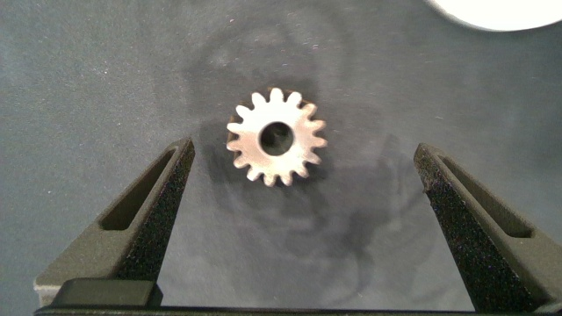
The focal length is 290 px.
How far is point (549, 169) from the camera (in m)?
0.175
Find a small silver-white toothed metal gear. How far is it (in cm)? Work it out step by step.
Pixel: (274, 112)
Endpoints: (249, 166), (308, 103)
Apparent size = √((308 − 249)² + (166 − 103)²) = 86 px
Physical size ≈ 3.7 cm
Depth = focal length × physical size ÷ apparent size = 290 × 3.7 ÷ 86 = 12.5 cm
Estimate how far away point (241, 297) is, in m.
0.171
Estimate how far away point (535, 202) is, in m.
0.180
